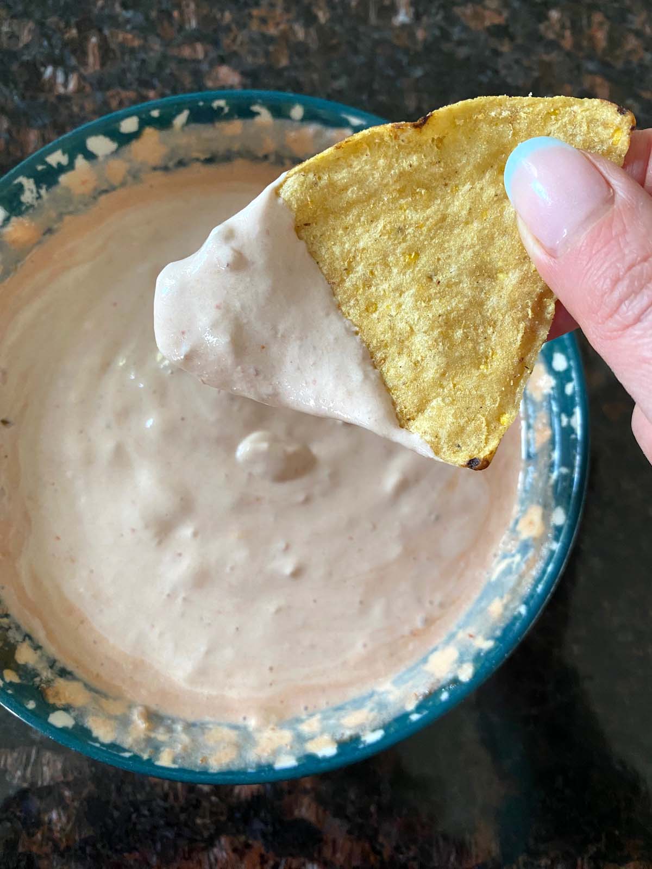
Prompt: From this vantage point, how far off is the yellow corn tortilla chip at (x=443, y=256)? (Unit: metres)
Response: 0.158 metres

